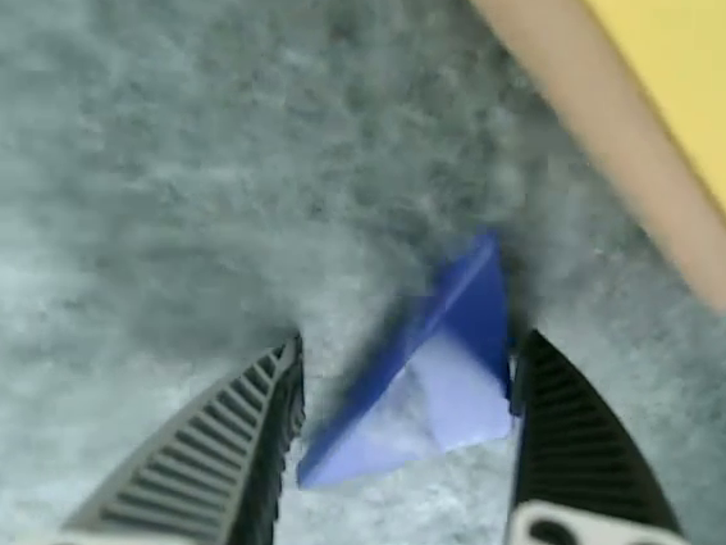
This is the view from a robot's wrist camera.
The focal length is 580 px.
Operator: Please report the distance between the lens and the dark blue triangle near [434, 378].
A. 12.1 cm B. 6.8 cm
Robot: A. 12.1 cm
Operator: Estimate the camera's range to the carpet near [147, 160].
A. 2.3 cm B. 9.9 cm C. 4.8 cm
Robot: B. 9.9 cm
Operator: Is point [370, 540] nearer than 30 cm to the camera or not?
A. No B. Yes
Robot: B. Yes
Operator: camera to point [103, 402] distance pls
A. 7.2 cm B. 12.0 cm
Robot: B. 12.0 cm
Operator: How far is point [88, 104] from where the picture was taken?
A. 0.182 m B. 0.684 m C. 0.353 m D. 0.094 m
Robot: D. 0.094 m
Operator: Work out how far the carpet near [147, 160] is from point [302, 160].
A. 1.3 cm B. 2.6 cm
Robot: B. 2.6 cm
